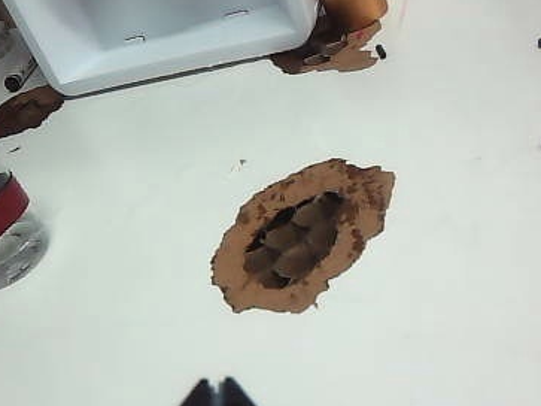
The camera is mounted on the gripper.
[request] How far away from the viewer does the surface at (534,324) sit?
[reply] approximately 27.4 cm
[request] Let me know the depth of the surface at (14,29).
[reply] approximately 87.2 cm
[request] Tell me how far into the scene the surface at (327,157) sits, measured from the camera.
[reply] approximately 41.4 cm
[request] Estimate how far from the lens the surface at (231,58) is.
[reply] approximately 56.2 cm
